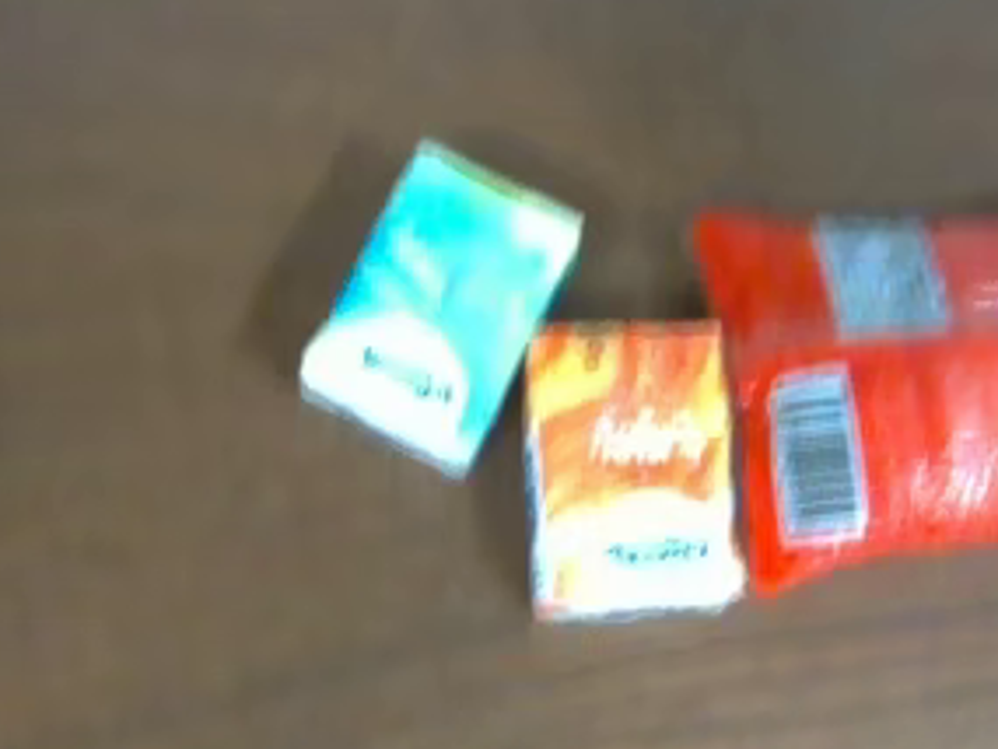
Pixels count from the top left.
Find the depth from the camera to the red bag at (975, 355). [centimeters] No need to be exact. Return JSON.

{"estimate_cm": 31}

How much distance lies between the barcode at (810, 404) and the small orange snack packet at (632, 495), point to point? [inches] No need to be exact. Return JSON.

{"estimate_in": 2}

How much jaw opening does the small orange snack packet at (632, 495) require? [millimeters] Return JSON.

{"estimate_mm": 53}

